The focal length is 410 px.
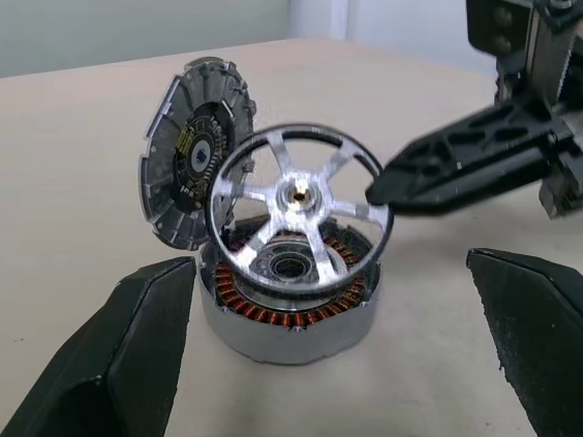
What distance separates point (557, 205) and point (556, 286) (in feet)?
0.33

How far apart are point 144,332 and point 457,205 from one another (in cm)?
12.3

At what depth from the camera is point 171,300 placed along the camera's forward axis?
0.281 ft

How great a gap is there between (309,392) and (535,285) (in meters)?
0.11

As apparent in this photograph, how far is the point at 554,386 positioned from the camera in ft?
0.23

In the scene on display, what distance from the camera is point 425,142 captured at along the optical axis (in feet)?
0.51

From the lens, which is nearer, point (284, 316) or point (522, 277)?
point (522, 277)

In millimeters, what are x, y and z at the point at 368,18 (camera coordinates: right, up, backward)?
(177, 460, -931)

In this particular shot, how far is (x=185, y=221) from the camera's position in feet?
0.54

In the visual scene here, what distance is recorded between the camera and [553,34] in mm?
133

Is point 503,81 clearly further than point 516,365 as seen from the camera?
Yes

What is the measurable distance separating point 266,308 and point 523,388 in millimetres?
98

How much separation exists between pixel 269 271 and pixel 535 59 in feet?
0.41

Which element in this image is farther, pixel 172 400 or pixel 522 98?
pixel 522 98

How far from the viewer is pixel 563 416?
0.227 feet

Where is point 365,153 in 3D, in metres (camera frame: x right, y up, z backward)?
(0.030, 0.026, -0.166)

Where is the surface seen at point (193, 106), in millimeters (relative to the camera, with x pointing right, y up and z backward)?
(-36, 41, -149)

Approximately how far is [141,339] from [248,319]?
0.308 feet

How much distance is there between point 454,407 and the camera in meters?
0.16

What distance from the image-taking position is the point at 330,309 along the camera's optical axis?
0.538ft

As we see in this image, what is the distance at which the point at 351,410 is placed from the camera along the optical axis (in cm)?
15.9
